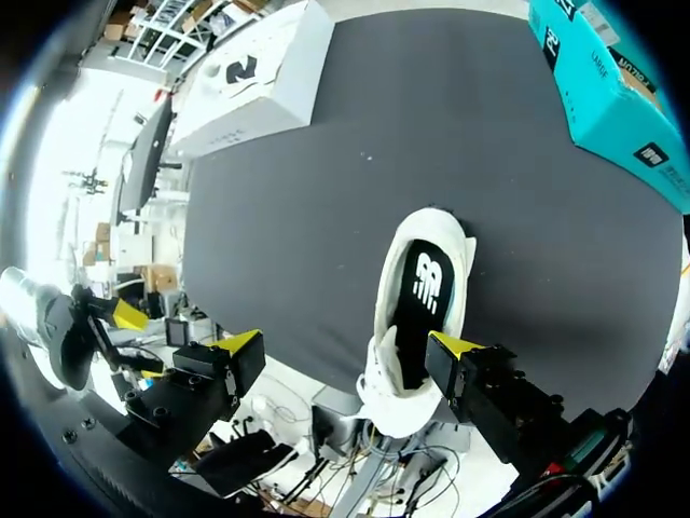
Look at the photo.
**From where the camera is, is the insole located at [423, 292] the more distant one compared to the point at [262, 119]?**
No

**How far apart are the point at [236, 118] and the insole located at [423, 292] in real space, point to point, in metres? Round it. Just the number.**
0.37

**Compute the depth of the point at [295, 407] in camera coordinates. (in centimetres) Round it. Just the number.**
133

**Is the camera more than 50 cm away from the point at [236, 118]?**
No

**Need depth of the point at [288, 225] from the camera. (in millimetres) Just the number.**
345

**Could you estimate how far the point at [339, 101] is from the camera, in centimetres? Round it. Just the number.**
30

